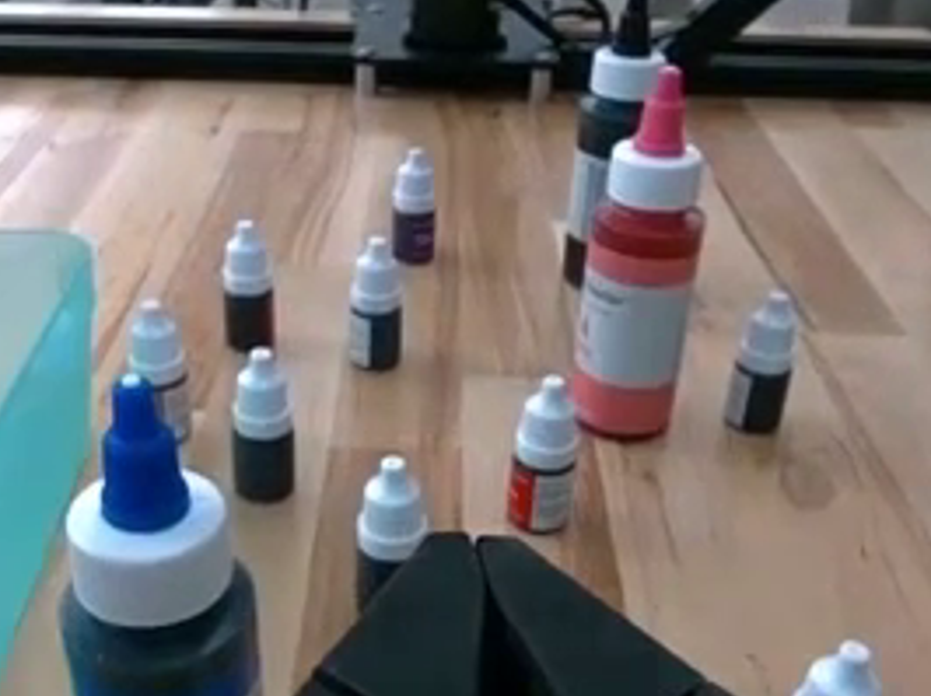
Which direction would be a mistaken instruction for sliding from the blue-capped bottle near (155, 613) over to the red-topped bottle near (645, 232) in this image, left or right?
Left
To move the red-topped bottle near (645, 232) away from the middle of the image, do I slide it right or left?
Right
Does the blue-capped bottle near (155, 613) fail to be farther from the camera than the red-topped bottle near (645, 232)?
Yes
